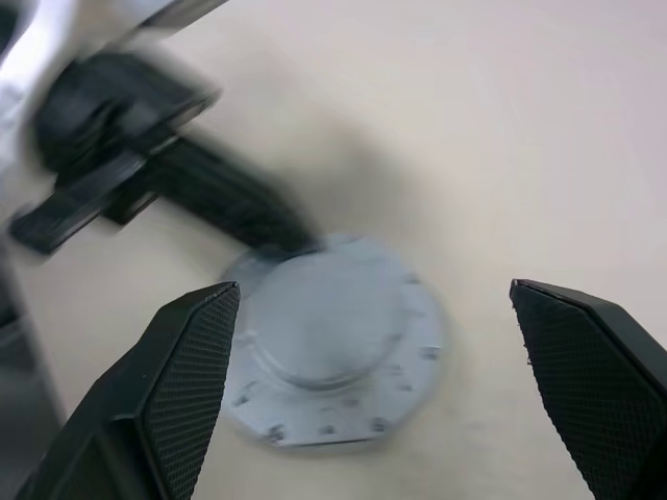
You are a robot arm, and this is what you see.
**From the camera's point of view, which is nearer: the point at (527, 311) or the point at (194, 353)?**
The point at (194, 353).

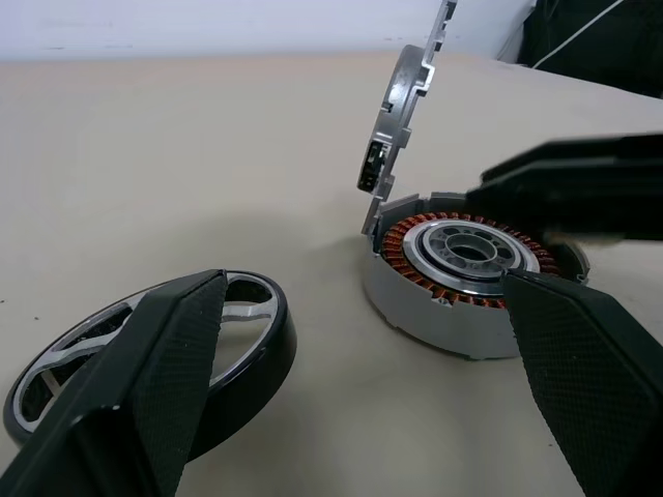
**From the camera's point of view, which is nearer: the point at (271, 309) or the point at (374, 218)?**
The point at (271, 309).

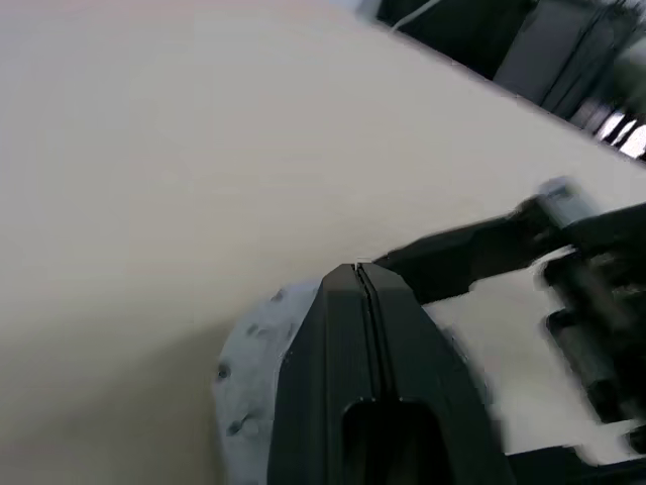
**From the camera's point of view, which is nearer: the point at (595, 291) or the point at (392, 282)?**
The point at (392, 282).

